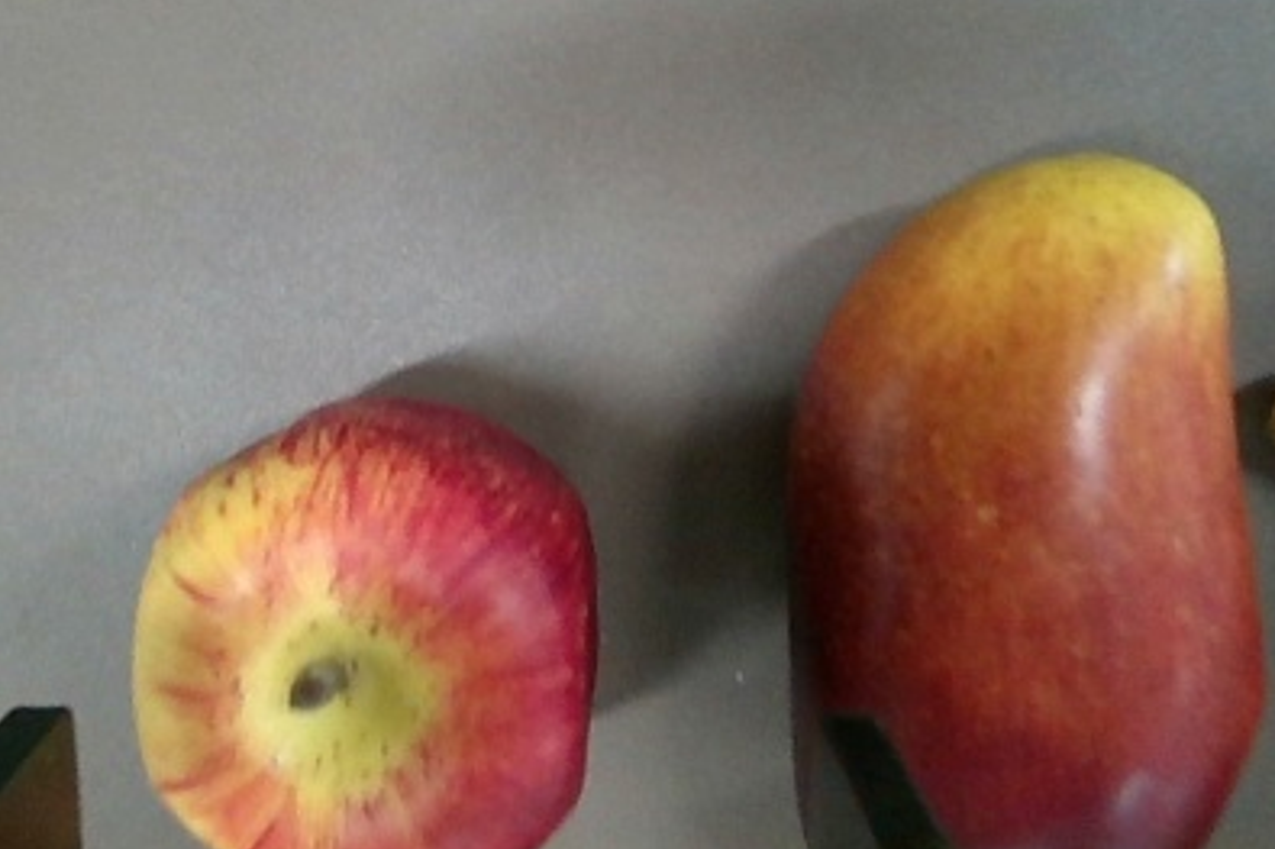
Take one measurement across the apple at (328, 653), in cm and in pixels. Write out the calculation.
Real size ≈ 6.2 cm
Edge pixels: (133, 653), (595, 653)
Size in the image = 595 − 133 = 462 px
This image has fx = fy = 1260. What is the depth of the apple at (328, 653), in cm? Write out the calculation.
Distance = focal length × real size ÷ size in the image = 1260 × 6.2 ÷ 462 = 16.9 cm
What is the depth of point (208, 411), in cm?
23.0
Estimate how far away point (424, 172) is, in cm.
22.2
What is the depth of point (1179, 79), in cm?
20.7
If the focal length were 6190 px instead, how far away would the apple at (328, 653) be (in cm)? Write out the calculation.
Distance = focal length × real size ÷ size in the image = 6190 × 6.2 ÷ 462 = 83.1 cm
